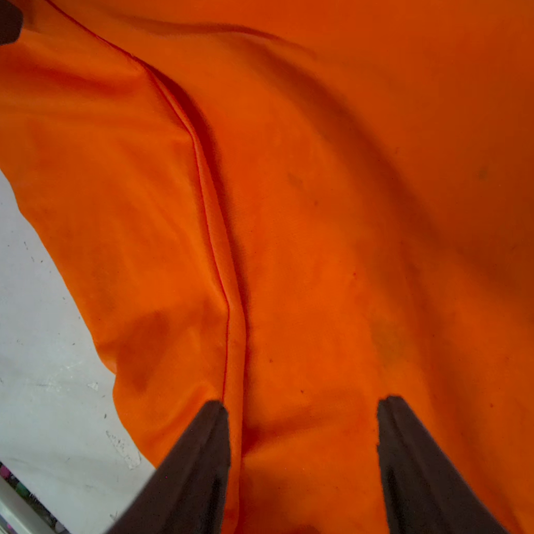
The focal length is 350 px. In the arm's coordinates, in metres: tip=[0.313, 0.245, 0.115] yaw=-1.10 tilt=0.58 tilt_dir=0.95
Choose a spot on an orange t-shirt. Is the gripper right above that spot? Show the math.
Orange t-shirt: pixel (418, 157)
Where the gripper would land: (353, 330)
Gap right in the image ~ 0.032 m
Gap up in the image ~ 0.083 m
Image right, in the arm's axes = (cos(yaw), sin(yaw)) = (cos(-1.10), sin(-1.10)) = (0.454, -0.891)
Image up, in the arm's axes = (-sin(yaw), cos(yaw)) = (0.891, 0.454)
Move = gap right * image right + gap up * image up = 0.032 * (0.454, -0.891) + 0.083 * (0.891, 0.454) = (0.088, 0.009) m
Target = tip + move = (0.313, 0.245) + (0.088, 0.009) = (0.401, 0.254) m
Length of the move = sqrt(0.088**2 + 0.009**2) = 0.088 m
Lined up (within 0.02 m)? 0.088 >= 0.02, so no
